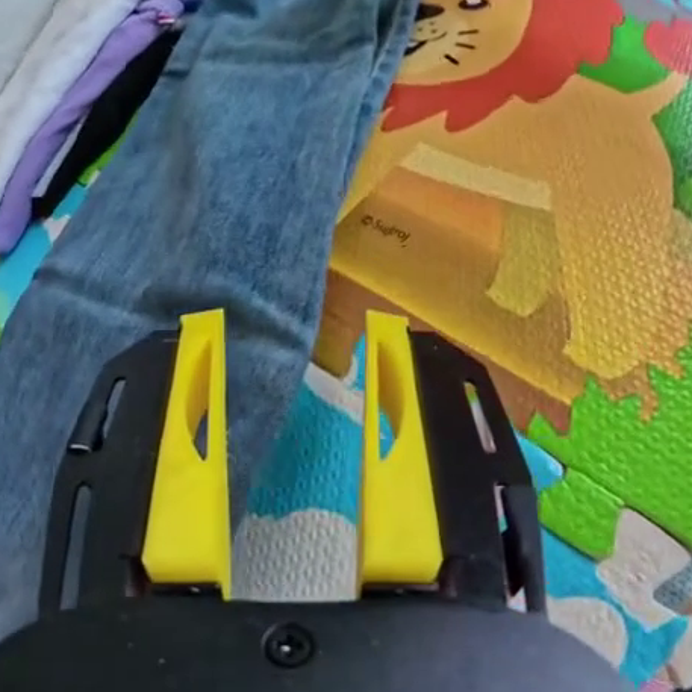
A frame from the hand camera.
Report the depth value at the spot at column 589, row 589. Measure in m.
~0.187 m
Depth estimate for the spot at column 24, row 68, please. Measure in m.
~0.478 m
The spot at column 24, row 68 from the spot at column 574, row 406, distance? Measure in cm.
~85.0 cm
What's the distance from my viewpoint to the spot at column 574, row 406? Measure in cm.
~22.2 cm
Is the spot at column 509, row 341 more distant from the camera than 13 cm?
yes
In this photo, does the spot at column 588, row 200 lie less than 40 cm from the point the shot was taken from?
yes
